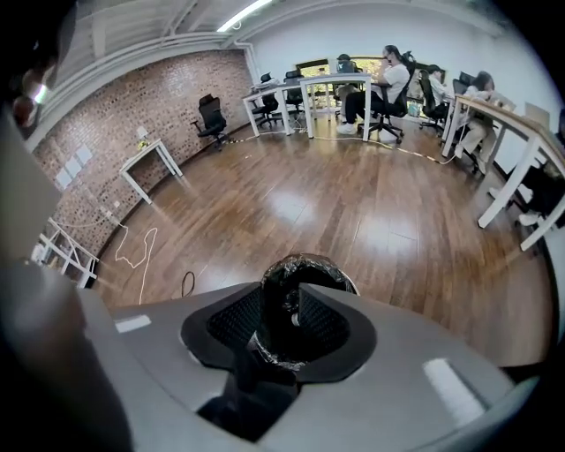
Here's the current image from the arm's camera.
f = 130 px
<question>Can you tell how far the point at column 186, row 282 is from the camera, in m? Number only.</question>
<answer>0.70</answer>
<question>In this picture, how far from the camera is the point at column 404, row 252, in m? Number only.</question>
<answer>0.54</answer>
<question>Check whether the point at column 174, row 123 lies at a greater depth than the point at column 235, row 113.</question>
<answer>No.</answer>
<question>What distance is the point at column 199, row 146 from the camera at, in m? Number only.</question>
<answer>2.73</answer>
<question>The point at column 186, row 282 is how far from the point at column 404, row 252, in m? Number only.</question>
<answer>1.26</answer>
<question>Relative to the camera, is the point at column 179, row 290 farther off than the point at column 260, row 104?</question>
<answer>No.</answer>
<question>Report the point-to-point distance between the point at column 235, row 113 and the point at column 199, row 146. [m] Number only.</question>
<answer>1.48</answer>
<question>how far is it the point at column 174, row 123 to the point at column 179, row 290
[m] Number only.</question>
<answer>3.51</answer>
